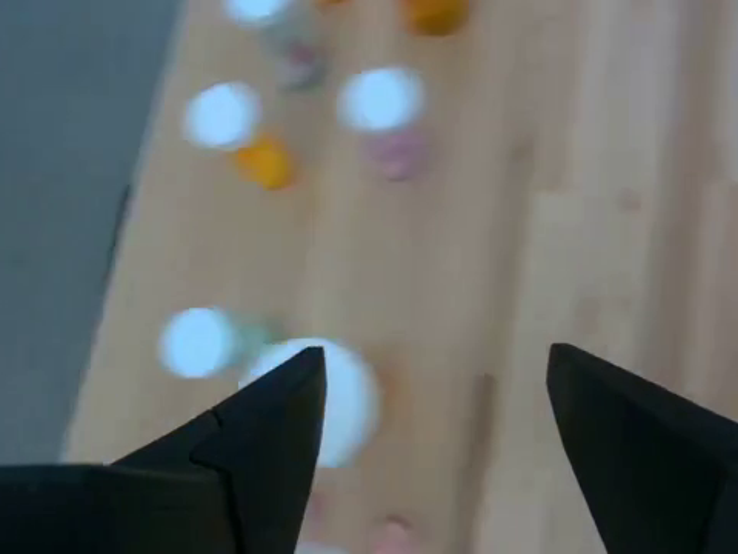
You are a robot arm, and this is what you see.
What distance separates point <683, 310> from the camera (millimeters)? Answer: 353
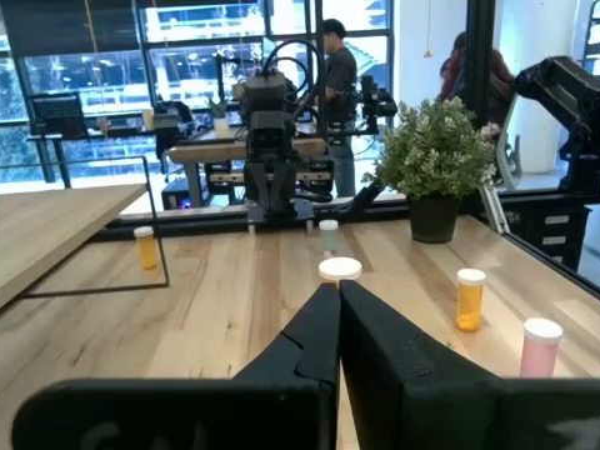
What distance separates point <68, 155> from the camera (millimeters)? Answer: 3804
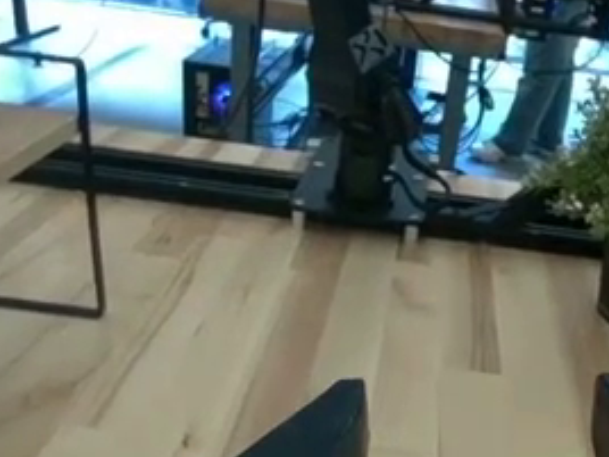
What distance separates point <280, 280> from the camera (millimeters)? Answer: 611
